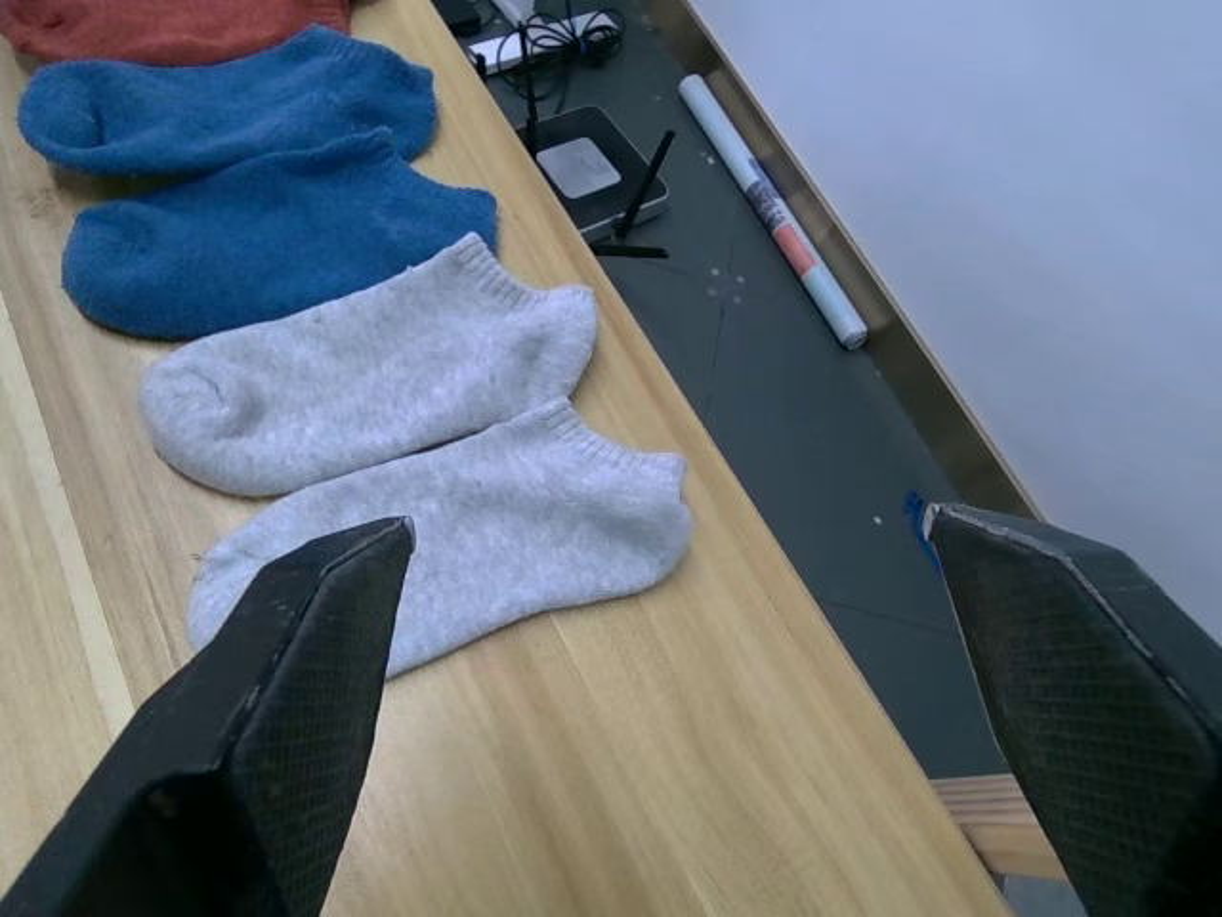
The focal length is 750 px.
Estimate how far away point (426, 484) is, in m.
0.311
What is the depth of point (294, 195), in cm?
36.0
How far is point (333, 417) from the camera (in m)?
0.312
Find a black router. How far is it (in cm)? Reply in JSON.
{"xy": [604, 182], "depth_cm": 117.8}
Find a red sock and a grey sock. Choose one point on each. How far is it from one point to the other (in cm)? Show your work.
Red sock: pixel (176, 33), depth ~ 38.8 cm
Grey sock: pixel (434, 354), depth ~ 33.6 cm
Difference across the image ~ 23.2 cm
Depth difference = 38.8 - 33.6 = 5.2 cm
Total distance = sqrt(difference across the image**2 + depth difference**2) = sqrt(23.2**2 + 5.2**2) = 23.8 cm
